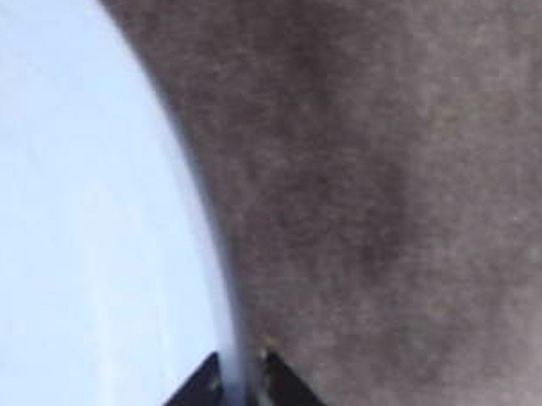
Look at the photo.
the point at (428, 27) distance from viewpoint (inches)	7.6
the point at (296, 115) distance from viewpoint (inches)	8.4
the point at (492, 394) distance from viewpoint (inches)	7.0
